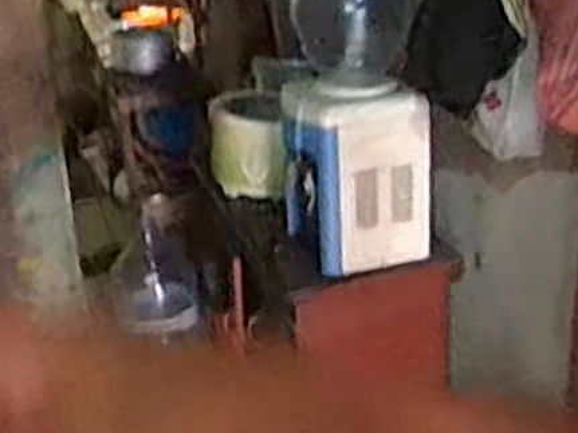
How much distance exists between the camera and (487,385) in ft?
6.94

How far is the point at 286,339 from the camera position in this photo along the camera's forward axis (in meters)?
2.11

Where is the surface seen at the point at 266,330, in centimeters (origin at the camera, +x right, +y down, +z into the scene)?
(-4.5, 26.3, 221.8)

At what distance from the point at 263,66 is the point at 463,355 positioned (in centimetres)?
101.4

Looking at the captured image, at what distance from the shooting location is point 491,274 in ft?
6.62

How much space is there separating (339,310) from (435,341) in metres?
0.24

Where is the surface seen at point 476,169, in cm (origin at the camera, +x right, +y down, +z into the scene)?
(38.9, -9.6, 191.9)

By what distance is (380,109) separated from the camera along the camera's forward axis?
1911 mm

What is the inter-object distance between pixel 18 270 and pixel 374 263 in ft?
3.55

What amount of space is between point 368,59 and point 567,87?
72.3 centimetres

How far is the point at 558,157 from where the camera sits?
1.55 metres

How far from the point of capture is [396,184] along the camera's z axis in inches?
77.62

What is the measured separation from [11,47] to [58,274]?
0.753 feet

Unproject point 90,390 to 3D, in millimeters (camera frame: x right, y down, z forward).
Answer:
(-58, 52, 295)

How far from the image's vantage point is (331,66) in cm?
206.8

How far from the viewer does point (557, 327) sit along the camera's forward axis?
191.4 centimetres

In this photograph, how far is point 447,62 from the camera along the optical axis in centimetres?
168.9
